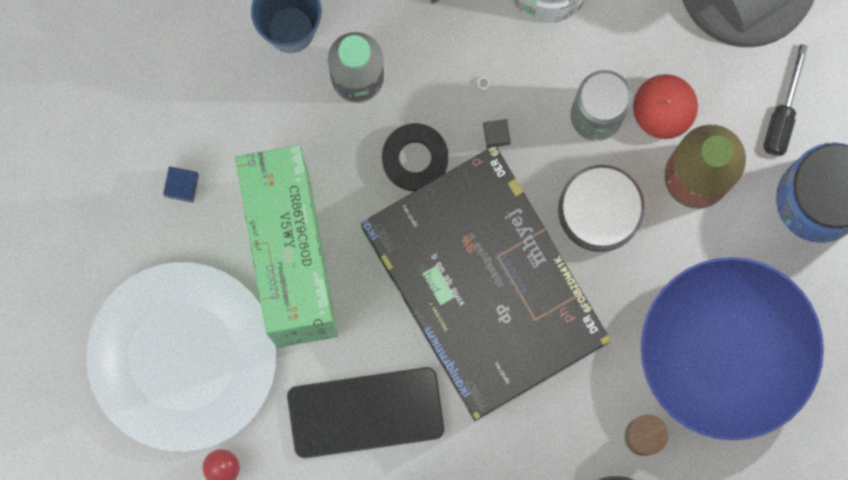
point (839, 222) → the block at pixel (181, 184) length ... 0.65 m
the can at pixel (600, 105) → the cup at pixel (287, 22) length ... 0.35 m
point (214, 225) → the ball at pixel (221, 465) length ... 0.24 m
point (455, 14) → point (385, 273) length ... 0.27 m
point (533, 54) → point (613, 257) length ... 0.22 m
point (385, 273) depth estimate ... 2.97 m
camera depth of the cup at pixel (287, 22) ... 2.99 m
